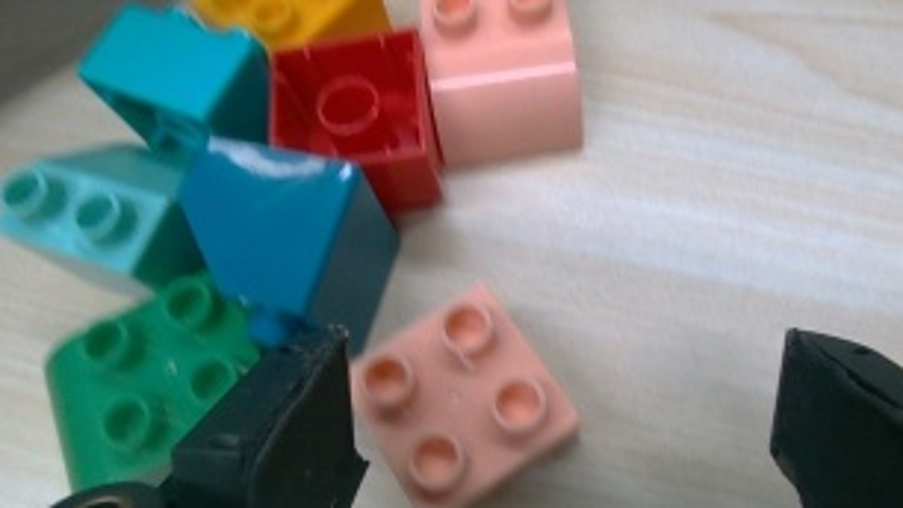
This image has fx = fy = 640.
Estimate the blue brick near x=281, y=237's real width, not how big it looks in the image.
[A] 40 mm
[B] 22 mm
[A] 40 mm
the small pink brick near x=464, y=400 how wide
[A] 33 mm
[B] 213 mm
[C] 62 mm
[D] 115 mm
[A] 33 mm
How far away from the viewer does the blue brick near x=281, y=237 sit?
[A] 192 mm
[B] 111 mm
[B] 111 mm
